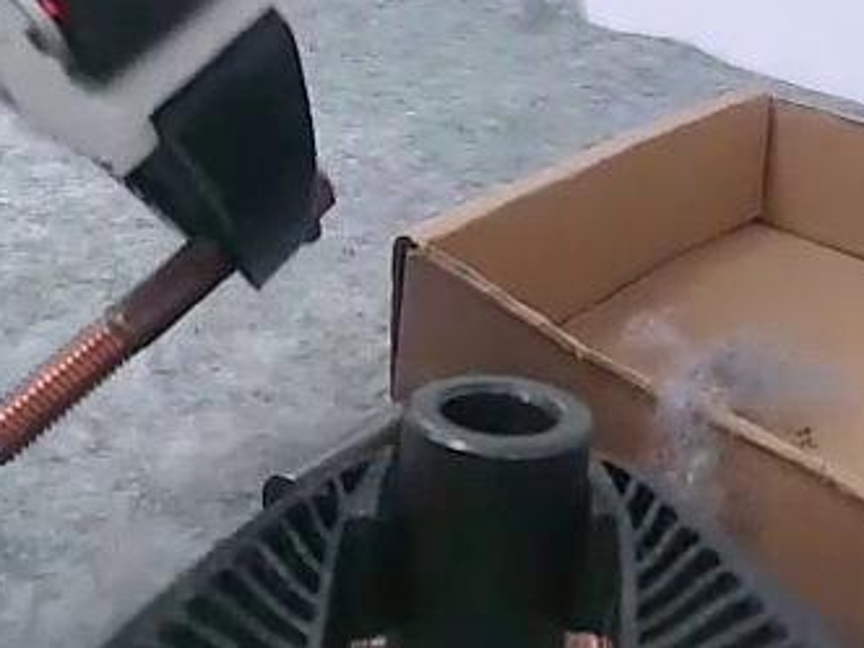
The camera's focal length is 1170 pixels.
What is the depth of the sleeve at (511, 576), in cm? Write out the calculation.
Physical span ≈ 1.8 cm
Edge pixels: (396, 563), (590, 585)
Span in the image = sqrt((590 - 396)^2 + (585 - 563)^2) = 195 px
Distance from the camera = focal length * physical span / span in the image = 1170 * 1.8 / 195 = 10.8 cm
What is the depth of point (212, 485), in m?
0.230
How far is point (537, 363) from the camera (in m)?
0.206
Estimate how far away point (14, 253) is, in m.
0.299
